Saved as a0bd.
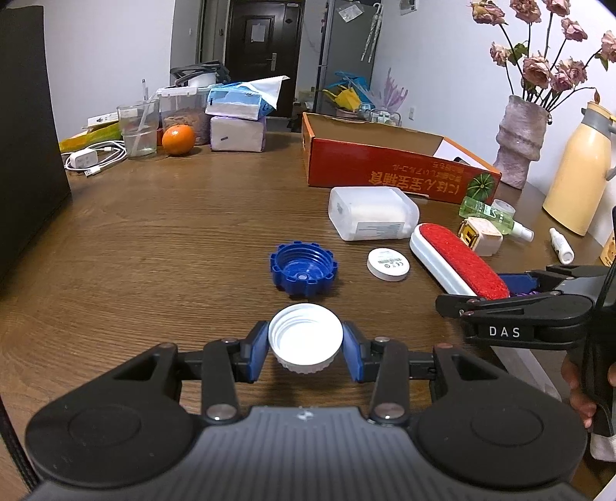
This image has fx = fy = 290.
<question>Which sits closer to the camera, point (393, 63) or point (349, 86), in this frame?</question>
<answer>point (393, 63)</answer>
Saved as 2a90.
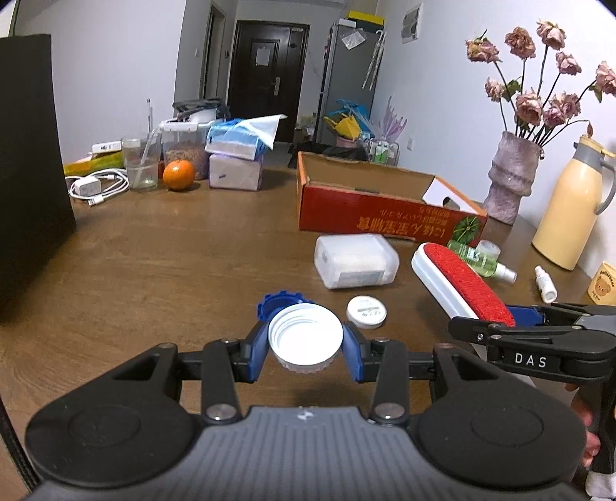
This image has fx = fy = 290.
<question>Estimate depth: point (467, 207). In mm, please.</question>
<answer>482</answer>
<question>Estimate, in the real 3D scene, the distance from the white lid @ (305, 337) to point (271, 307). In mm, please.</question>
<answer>122</answer>
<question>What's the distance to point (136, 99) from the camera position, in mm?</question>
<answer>2079</answer>
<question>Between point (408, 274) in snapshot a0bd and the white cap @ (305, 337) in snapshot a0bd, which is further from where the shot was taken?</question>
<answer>point (408, 274) in snapshot a0bd</answer>
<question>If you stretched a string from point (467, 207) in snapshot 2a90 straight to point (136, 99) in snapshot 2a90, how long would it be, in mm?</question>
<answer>2866</answer>
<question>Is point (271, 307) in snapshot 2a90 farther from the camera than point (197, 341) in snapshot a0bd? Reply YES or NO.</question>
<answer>YES</answer>
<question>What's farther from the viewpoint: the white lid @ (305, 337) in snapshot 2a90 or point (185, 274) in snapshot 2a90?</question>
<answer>point (185, 274) in snapshot 2a90</answer>
